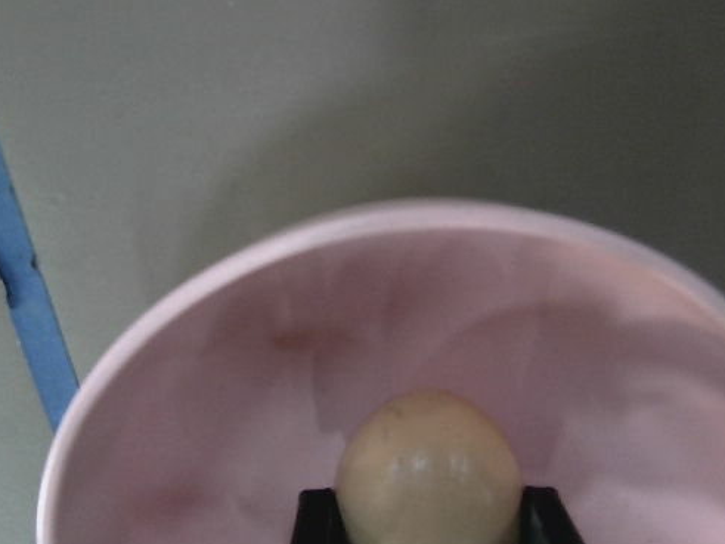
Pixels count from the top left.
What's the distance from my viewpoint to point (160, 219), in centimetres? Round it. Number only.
15
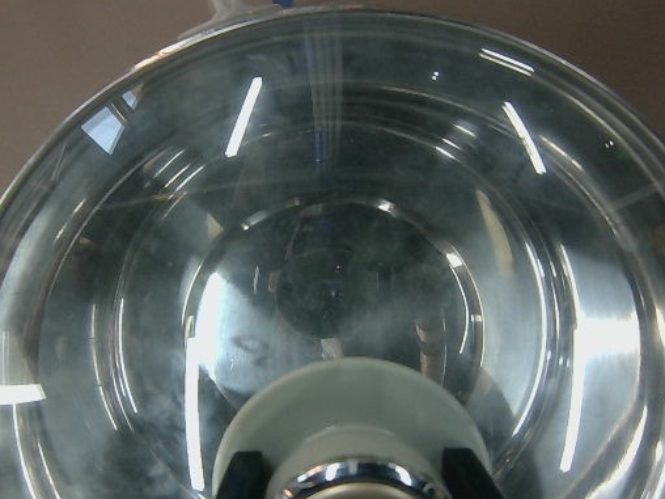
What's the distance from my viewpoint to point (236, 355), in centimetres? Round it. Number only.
25
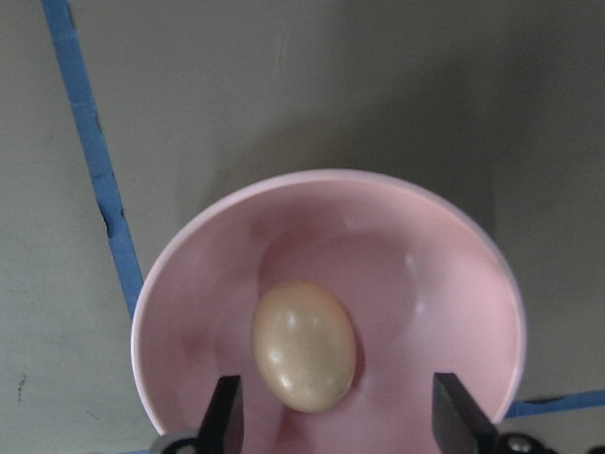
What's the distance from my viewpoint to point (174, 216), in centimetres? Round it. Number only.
20
